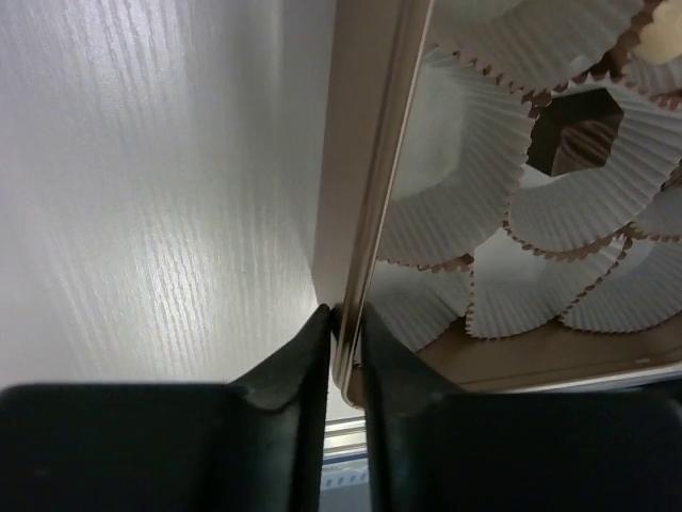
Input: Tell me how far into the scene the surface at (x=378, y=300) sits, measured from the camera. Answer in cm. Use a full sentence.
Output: The distance from the camera to the surface at (x=378, y=300) is 18.5 centimetres.
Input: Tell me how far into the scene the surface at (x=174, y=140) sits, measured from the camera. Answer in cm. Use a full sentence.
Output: The distance from the camera to the surface at (x=174, y=140) is 13.4 centimetres.
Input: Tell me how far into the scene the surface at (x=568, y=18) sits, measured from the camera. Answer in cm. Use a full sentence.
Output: The distance from the camera to the surface at (x=568, y=18) is 11.2 centimetres.
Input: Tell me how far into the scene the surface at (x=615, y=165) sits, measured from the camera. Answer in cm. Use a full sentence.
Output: The distance from the camera to the surface at (x=615, y=165) is 15.4 centimetres.
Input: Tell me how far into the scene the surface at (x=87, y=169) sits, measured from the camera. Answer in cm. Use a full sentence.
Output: The distance from the camera to the surface at (x=87, y=169) is 13.4 centimetres.
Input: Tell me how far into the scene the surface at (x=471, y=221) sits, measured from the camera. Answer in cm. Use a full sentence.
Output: The distance from the camera to the surface at (x=471, y=221) is 15.0 centimetres.
